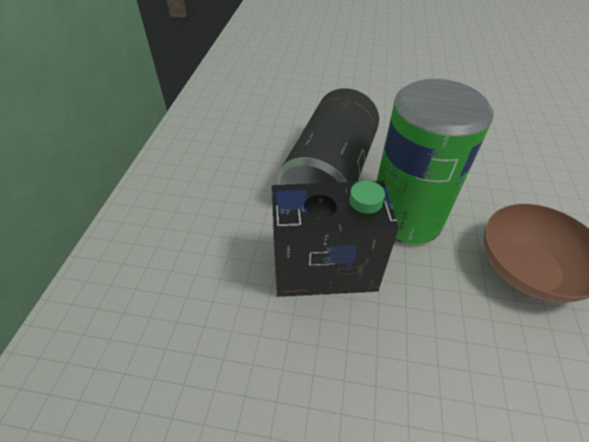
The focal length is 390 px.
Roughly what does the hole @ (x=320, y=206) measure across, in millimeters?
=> around 22 mm
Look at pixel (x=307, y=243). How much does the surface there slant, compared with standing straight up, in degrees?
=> around 0°
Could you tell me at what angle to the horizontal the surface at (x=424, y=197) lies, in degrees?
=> around 90°
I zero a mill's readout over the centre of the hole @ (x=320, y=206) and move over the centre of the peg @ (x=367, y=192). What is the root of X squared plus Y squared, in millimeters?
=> around 31 mm
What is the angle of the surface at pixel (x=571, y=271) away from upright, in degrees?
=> around 55°
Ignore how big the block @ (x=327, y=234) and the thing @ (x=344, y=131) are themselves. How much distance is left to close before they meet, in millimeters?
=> around 24 mm
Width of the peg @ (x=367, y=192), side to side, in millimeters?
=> around 22 mm
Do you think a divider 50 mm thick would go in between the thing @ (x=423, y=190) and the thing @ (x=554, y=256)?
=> no
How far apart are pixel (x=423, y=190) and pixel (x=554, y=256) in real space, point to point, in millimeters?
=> around 138 mm
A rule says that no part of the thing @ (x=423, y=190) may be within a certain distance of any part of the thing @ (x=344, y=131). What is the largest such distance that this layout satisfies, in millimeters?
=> around 16 mm
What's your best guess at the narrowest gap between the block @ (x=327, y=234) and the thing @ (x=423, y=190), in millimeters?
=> around 17 mm
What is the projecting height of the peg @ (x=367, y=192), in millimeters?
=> around 8 mm
